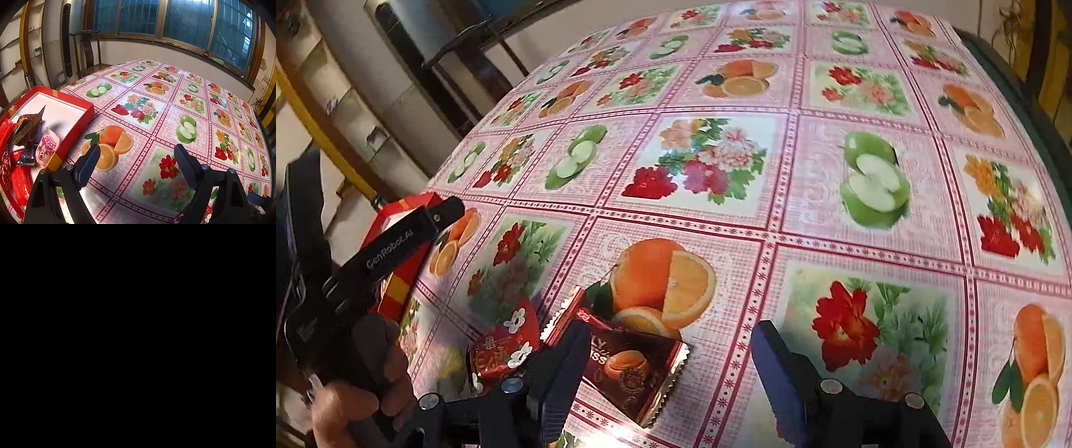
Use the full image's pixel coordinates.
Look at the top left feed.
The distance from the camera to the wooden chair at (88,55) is 1047 mm.
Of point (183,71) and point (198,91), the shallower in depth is point (198,91).
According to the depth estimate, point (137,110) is 237 mm from the camera.
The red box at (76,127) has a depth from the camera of 150 mm.
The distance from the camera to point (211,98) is 342 mm.
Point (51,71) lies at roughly 1310 mm from the camera.
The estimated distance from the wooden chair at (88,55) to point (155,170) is 1376 mm.
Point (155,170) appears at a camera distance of 144 mm.
